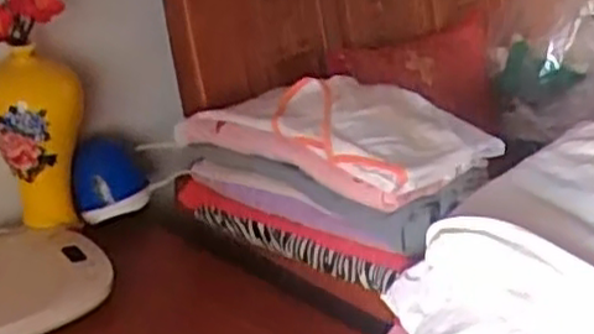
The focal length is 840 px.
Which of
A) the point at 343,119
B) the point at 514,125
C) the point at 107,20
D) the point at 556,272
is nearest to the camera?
the point at 556,272

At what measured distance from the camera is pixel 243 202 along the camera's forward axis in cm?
82.3

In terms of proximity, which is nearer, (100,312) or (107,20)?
(100,312)

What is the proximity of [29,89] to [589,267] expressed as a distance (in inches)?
21.72

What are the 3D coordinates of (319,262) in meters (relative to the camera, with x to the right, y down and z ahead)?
(0.022, 0.089, 0.777)

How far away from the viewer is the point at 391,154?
0.726 meters

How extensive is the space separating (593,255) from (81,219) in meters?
0.569

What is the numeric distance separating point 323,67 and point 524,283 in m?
0.538

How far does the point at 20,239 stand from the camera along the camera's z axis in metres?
0.829

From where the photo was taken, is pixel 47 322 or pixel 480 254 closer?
pixel 480 254

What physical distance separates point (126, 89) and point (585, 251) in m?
0.573

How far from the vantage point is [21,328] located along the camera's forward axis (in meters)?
0.766

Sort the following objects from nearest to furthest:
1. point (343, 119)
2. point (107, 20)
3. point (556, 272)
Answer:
1. point (556, 272)
2. point (343, 119)
3. point (107, 20)

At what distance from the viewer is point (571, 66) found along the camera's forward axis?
3.703 ft

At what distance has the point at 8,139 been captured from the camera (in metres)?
0.820

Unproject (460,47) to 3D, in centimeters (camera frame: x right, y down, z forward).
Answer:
(22.6, -16.5, 114.2)

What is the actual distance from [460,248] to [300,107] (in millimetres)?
294

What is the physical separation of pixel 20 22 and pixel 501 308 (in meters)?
0.511

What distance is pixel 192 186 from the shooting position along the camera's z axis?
2.844 feet

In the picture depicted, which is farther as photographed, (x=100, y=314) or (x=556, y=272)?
(x=100, y=314)

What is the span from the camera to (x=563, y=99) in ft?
3.771

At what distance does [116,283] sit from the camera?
824mm

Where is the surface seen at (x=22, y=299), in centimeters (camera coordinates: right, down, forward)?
(-25.1, 12.3, 78.8)
